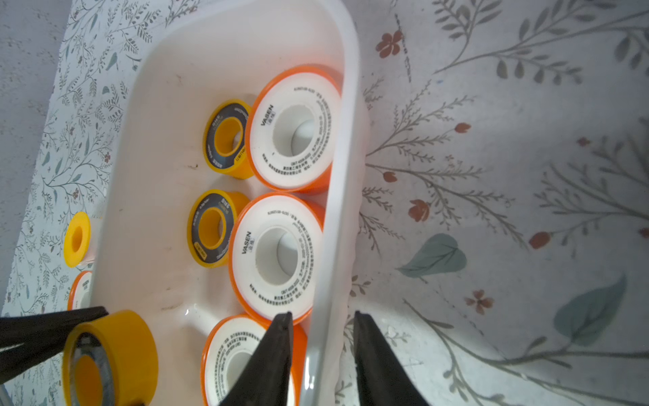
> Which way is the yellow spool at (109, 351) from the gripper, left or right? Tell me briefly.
To reach the yellow spool at (109, 351), the hand has to go left.
